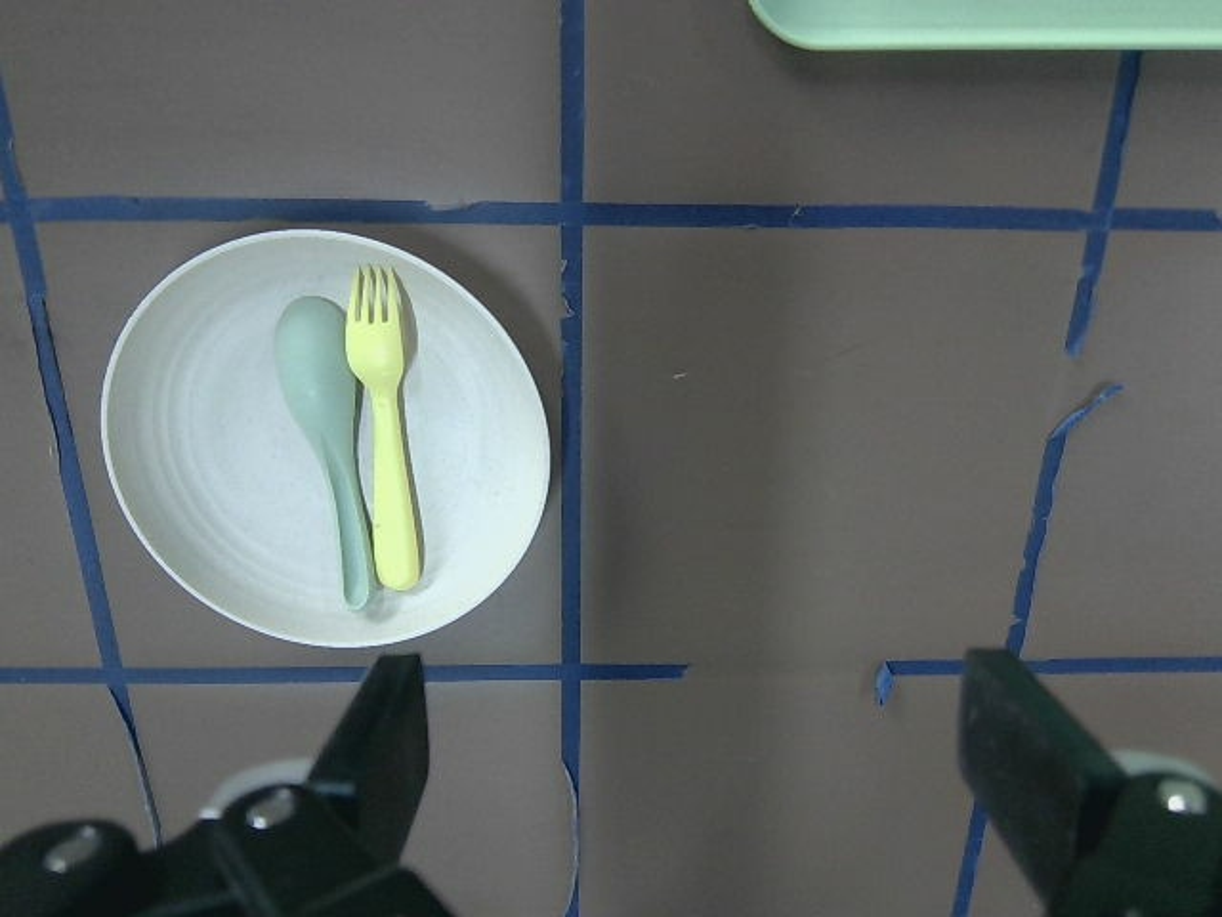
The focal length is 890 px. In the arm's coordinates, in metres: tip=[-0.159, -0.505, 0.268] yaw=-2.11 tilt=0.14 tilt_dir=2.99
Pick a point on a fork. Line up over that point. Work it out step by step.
Fork: pixel (375, 348)
Spot straight below the gripper: (630, 343)
Offset right in the image ~ -0.114 m
Offset up in the image ~ 0.005 m
Image right, in the arm's axes = (cos(yaw), sin(yaw)) = (cos(-2.11), sin(-2.11)) = (-0.513, -0.858)
Image up, in the arm's axes = (-sin(yaw), cos(yaw)) = (0.858, -0.513)
Move = offset right * image right + offset up * image up = -0.114 * (-0.513, -0.858) + 0.005 * (0.858, -0.513) = (0.063, 0.095) m
New position = tip + move = (-0.159, -0.505) + (0.063, 0.095) = (-0.096, -0.410) m
Distance to move = sqrt(0.063**2 + 0.095**2) = 0.114 m
Lined up before the move (within 0.02 m)? 0.114 >= 0.02, so no
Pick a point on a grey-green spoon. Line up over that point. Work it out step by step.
Grey-green spoon: pixel (312, 363)
Spot straight below the gripper: (630, 343)
Offset right in the image ~ -0.145 m
Offset up in the image ~ -0.002 m
Image right, in the arm's axes = (cos(yaw), sin(yaw)) = (cos(-2.11), sin(-2.11)) = (-0.513, -0.858)
Image up, in the arm's axes = (-sin(yaw), cos(yaw)) = (0.858, -0.513)
Move = offset right * image right + offset up * image up = -0.145 * (-0.513, -0.858) + (-0.002) * (0.858, -0.513) = (0.073, 0.125) m
New position = tip + move = (-0.159, -0.505) + (0.073, 0.125) = (-0.086, -0.380) m
Distance to move = sqrt(0.073**2 + 0.125**2) = 0.145 m
Lined up before the move (within 0.02 m)? 0.145 >= 0.02, so no
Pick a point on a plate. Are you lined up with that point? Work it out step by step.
Plate: pixel (214, 472)
Spot straight below the gripper: (630, 343)
Offset right in the image ~ -0.201 m
Offset up in the image ~ -0.056 m
Image right, in the arm's axes = (cos(yaw), sin(yaw)) = (cos(-2.11), sin(-2.11)) = (-0.513, -0.858)
Image up, in the arm's axes = (-sin(yaw), cos(yaw)) = (0.858, -0.513)
Move = offset right * image right + offset up * image up = -0.201 * (-0.513, -0.858) + (-0.056) * (0.858, -0.513) = (0.055, 0.201) m
New position = tip + move = (-0.159, -0.505) + (0.055, 0.201) = (-0.104, -0.304) m
Distance to move = sqrt(0.055**2 + 0.201**2) = 0.208 m
Lined up (within 0.02 m)? 0.208 >= 0.02, so no
